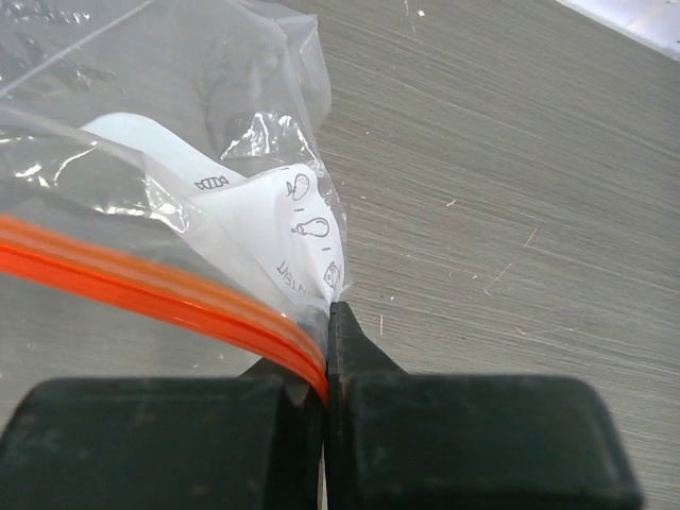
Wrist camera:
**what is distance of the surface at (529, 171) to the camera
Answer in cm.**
43.0 centimeters or so.

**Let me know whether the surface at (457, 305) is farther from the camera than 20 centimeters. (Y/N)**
Y.

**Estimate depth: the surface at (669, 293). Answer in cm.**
Approximately 45.1 centimeters.

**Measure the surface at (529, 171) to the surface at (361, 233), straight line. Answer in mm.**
Looks like 204 millimeters.

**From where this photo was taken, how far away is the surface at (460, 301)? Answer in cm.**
The surface at (460, 301) sits about 37.3 centimeters away.

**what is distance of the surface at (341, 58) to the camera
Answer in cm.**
Somewhere near 39.2 centimeters.

